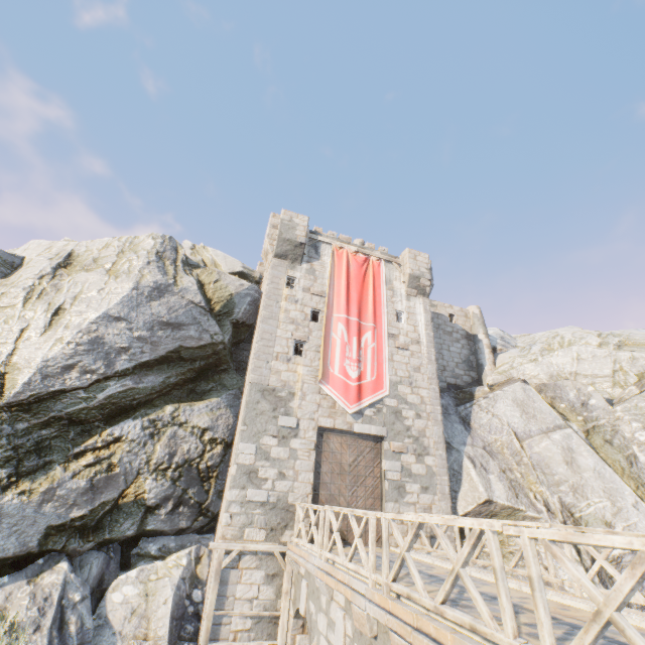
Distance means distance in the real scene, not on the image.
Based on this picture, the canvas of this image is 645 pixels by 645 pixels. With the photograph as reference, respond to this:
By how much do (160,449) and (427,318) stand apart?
13870mm

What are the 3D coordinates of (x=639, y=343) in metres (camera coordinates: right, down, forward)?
(20.55, 1.34, 20.91)

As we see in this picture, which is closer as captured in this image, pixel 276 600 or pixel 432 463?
pixel 276 600

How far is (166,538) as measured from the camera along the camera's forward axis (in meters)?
11.4

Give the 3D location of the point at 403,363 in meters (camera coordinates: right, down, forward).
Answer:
(3.98, 2.00, 15.80)

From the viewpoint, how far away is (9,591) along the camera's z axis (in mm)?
8398

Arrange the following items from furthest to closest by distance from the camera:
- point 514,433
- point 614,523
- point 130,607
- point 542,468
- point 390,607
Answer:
point 514,433 → point 542,468 → point 614,523 → point 130,607 → point 390,607

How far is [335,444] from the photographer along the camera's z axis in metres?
13.1

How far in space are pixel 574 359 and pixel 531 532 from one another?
20.8m

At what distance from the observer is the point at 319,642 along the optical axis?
7590 millimetres

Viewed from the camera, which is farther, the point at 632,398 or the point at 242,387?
the point at 632,398

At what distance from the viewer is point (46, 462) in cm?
986

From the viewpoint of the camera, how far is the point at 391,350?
15914 millimetres

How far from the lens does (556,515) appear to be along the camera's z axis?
1325cm

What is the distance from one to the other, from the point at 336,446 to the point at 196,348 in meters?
7.28

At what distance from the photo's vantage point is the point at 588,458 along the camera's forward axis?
48.5ft

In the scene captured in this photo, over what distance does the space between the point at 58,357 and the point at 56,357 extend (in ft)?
0.17

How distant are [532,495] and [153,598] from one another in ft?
49.0

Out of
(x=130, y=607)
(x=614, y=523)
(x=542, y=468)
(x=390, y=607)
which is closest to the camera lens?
(x=390, y=607)

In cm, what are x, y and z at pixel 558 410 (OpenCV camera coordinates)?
(1301, 485, 1775)

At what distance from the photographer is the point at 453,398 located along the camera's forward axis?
753 inches

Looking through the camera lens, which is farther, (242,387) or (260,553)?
(242,387)

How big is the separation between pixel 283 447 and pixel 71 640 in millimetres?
7160
